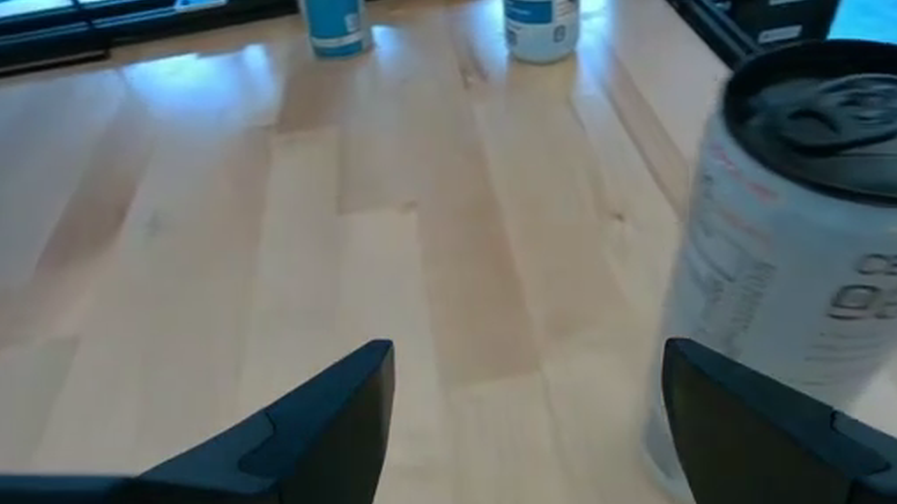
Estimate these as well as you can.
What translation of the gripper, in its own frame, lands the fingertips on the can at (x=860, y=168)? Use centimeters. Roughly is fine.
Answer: Move 6 cm right, 4 cm up and 1 cm forward.
